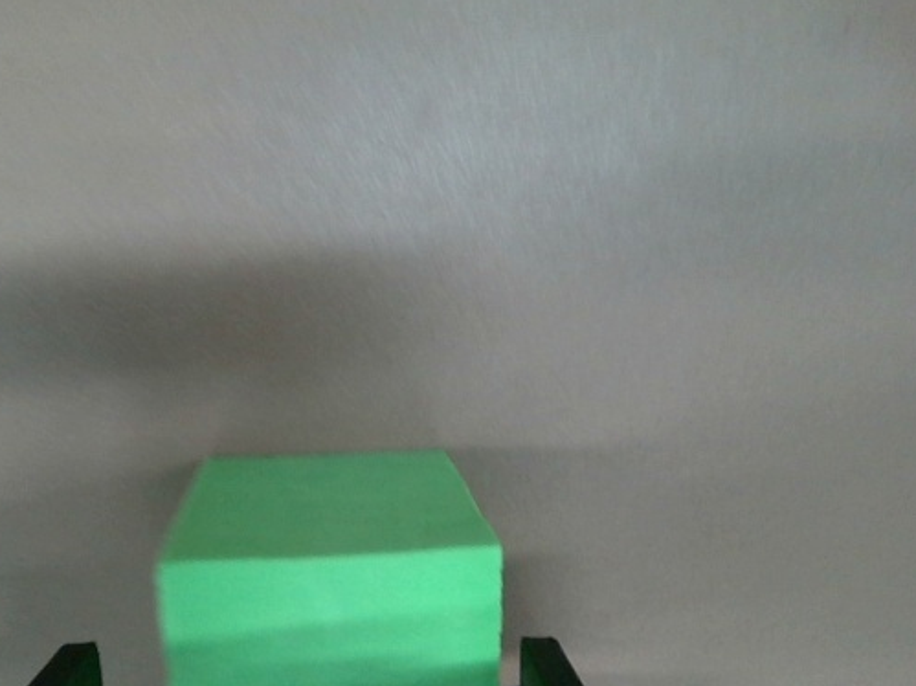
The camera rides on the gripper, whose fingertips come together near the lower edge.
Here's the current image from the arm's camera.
The hand-frame displacement from the fingertips to the green block at x=327, y=642 is 1 centimetre to the right, 2 centimetres up and 4 centimetres back.
